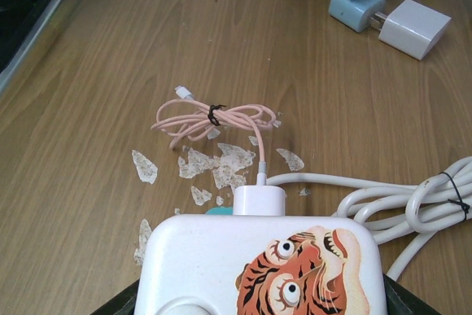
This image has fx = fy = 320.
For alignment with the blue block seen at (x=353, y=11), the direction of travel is right.
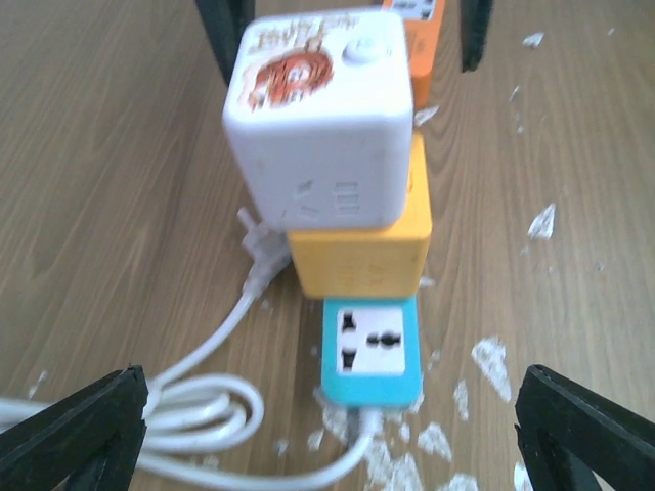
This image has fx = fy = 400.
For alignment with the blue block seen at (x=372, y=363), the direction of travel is right.
